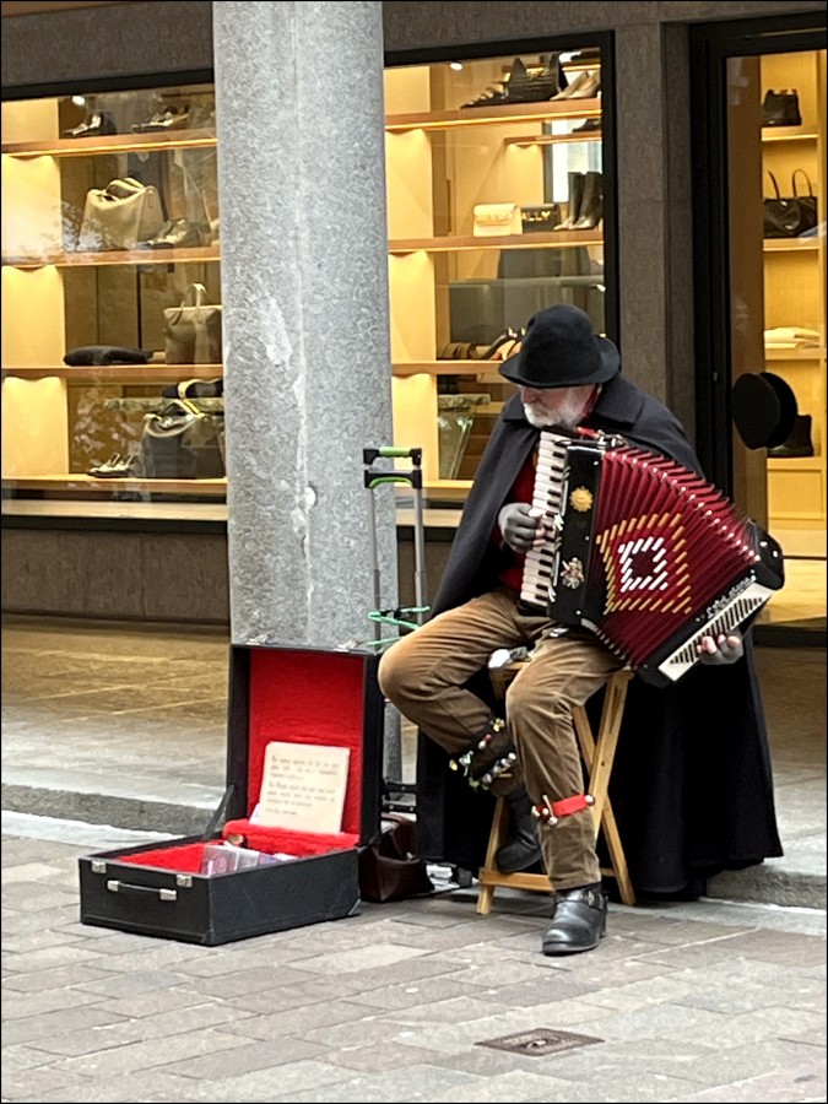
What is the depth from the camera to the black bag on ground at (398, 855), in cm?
668.0
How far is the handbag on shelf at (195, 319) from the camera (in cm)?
1110.9
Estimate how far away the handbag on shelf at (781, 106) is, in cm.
1028.1
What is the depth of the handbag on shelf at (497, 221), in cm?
1033.6
